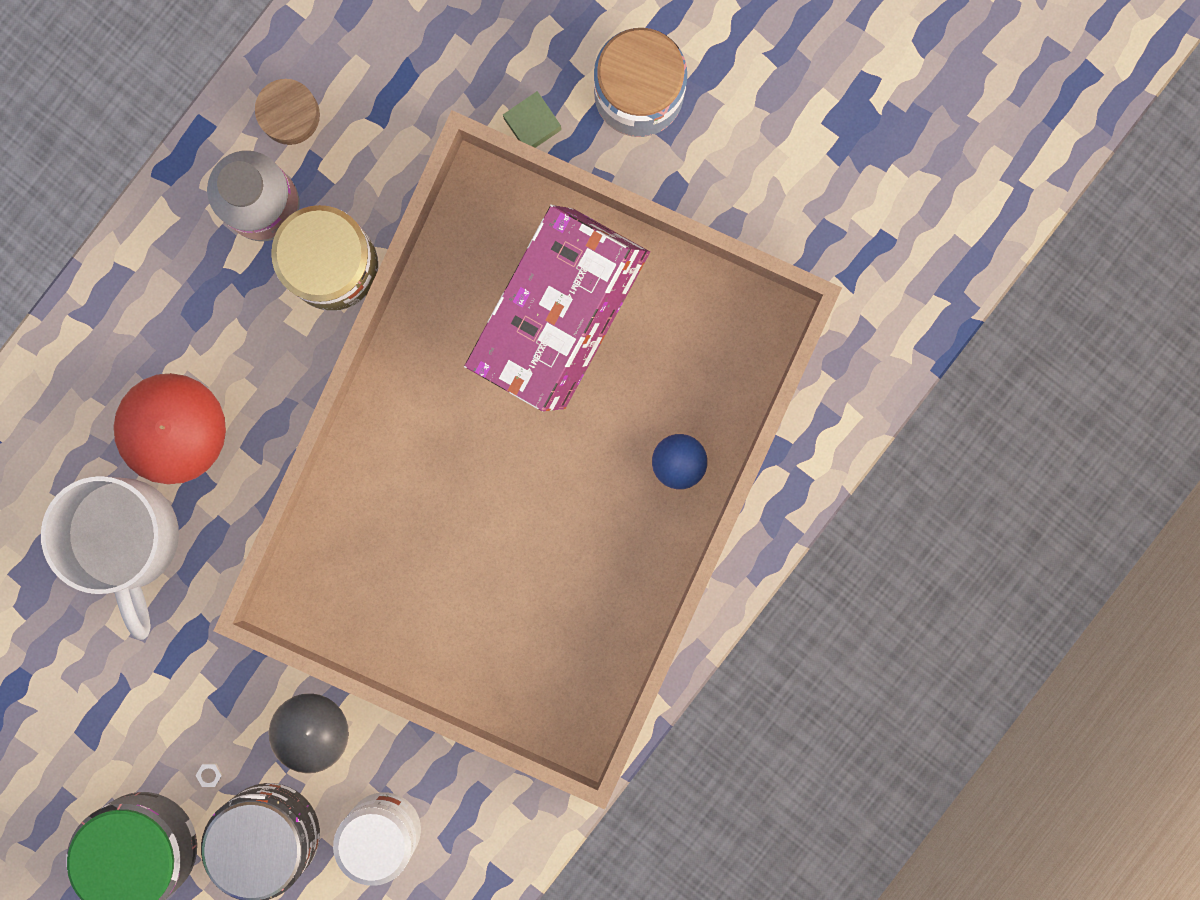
For this image, determine the depth of the spot at pixel (593, 352). In feet, please.
7.8
At what distance from the camera does the block at (532, 121) appear? In feet, please.
7.9
Tell me the distance from the camera to the ball at (308, 733). In feet, please.
7.8
Tell me how far into the scene the spot at pixel (228, 402) sits, measured from the camera. In feet, please.
8.0
Depth estimate for the bottle at (251, 194), please. In feet, please.
7.5
Judge whether the can at (377, 839) lies more than 4 feet away from the camera.
yep
